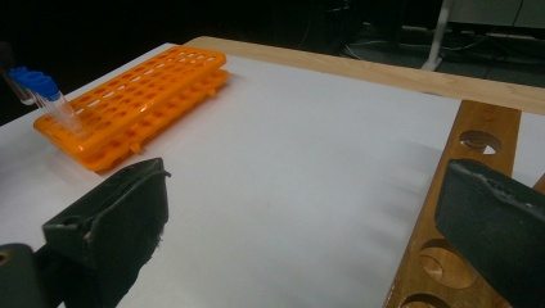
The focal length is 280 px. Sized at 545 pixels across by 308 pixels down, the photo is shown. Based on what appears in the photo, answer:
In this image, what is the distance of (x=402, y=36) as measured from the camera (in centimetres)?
187.1

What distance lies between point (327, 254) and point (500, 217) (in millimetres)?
169

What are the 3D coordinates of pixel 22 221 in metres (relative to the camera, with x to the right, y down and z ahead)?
(-0.264, 0.071, 0.293)

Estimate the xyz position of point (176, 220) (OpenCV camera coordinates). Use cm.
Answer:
(-9.0, 6.3, 26.6)

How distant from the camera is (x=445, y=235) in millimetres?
81

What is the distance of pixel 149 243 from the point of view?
2.96 inches

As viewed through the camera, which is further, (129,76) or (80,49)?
(80,49)

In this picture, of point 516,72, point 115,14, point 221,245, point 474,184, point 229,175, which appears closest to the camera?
point 474,184

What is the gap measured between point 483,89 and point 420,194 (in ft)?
0.781

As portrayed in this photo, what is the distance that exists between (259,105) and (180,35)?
120.9 cm

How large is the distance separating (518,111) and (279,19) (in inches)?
58.81

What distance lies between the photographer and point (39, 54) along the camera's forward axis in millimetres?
887

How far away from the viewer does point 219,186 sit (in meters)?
0.291

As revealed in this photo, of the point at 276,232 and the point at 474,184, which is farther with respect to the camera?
the point at 276,232

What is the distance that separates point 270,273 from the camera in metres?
0.216

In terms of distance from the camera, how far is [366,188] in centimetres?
26.2

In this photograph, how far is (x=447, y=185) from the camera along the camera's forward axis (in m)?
0.079

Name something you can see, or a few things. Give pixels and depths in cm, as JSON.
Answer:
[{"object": "wooden rack", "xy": [453, 146], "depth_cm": 17.1}]
